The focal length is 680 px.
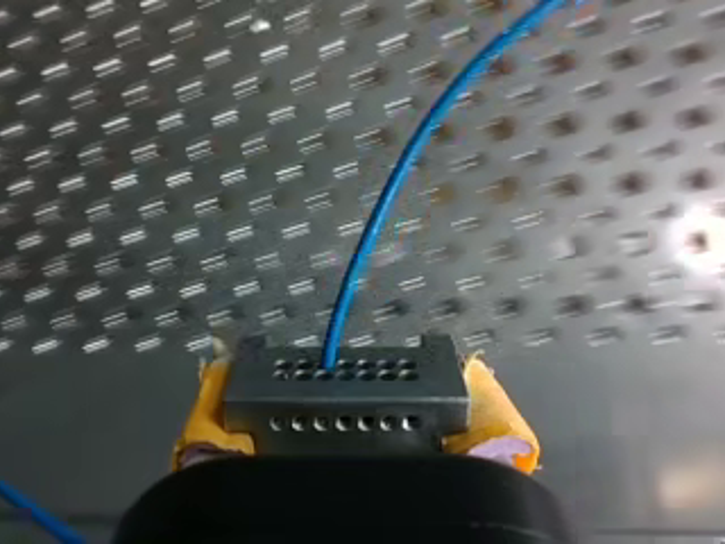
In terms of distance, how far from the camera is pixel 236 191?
0.777 ft

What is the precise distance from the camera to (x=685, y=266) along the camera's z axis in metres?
0.225

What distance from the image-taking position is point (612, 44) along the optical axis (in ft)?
0.726

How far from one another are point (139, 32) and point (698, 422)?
229 millimetres

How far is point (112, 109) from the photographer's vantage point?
0.238 metres

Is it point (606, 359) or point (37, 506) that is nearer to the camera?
point (606, 359)

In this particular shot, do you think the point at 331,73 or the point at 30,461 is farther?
the point at 30,461

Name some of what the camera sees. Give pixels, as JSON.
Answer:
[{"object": "dark grey connector", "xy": [345, 395]}, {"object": "blue cable", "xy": [384, 214]}]

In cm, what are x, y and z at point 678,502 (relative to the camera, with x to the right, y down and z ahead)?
(10.6, 7.7, 23.3)

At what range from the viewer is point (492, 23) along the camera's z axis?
0.224 metres

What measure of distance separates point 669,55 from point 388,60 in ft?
0.287

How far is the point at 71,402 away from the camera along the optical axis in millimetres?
251

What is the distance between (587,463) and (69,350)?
0.622 ft

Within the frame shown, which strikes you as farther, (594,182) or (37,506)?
(37,506)

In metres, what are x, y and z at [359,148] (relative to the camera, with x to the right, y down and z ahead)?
(-0.001, -0.042, 0.232)

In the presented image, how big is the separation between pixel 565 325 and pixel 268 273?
4.04 inches

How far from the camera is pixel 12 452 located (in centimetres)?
25.6

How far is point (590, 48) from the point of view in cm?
22.2
